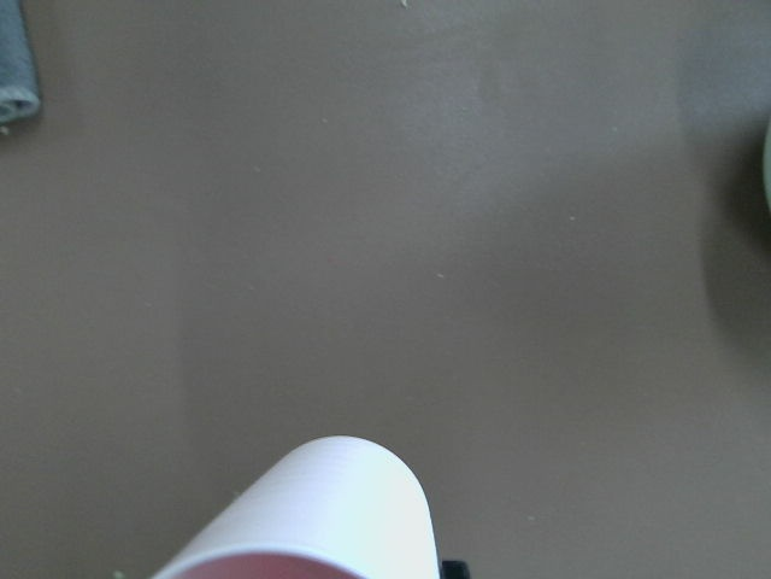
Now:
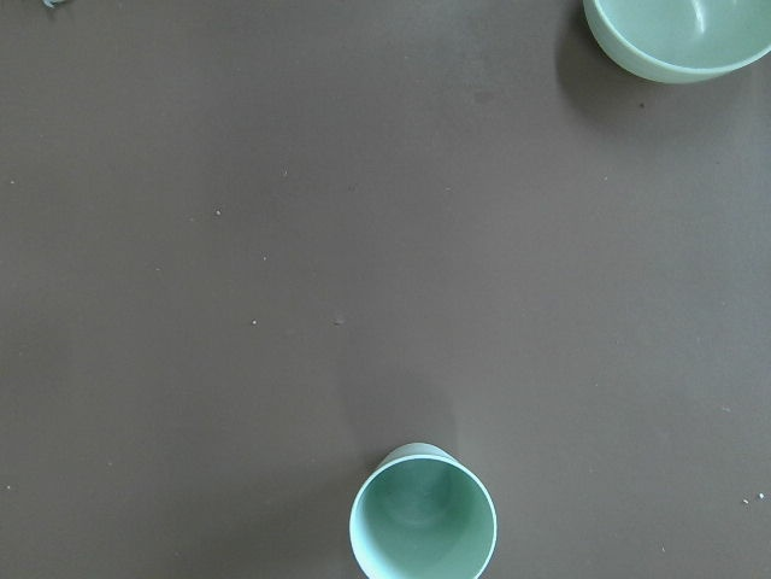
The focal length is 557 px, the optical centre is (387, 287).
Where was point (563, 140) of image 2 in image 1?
[729, 421]
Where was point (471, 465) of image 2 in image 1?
out of view
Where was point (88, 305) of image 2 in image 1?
out of view
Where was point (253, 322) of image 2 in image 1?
out of view
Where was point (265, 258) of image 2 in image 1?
out of view
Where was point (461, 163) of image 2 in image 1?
[551, 469]
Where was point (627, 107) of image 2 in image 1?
out of view
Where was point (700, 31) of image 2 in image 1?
out of view
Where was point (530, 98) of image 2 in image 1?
[666, 345]
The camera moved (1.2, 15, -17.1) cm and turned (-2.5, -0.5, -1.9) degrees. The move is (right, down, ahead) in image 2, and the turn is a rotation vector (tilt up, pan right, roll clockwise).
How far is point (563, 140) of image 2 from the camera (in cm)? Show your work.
Match in image 1: (729, 421)
Lens distortion: small
Corrected for the turn = (729, 421) rotated by (2.5, 0.5, 1.9) degrees = (728, 407)
Shift in y = 407 - 140 = 267 px
Pixels from centre = 407 - 287 = 120 px
Depth = (focal length * move down - pixels from centre * move ahead) / shift = (557 * 15 - 120 * (-17.1)) / 267 = (8355 - (-2052)) / 267 = 10407 / 267 = 39.0 cm
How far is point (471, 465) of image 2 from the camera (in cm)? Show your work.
Match in image 1: out of view, so can't triangulate
Estimated depth: about 37.6 cm
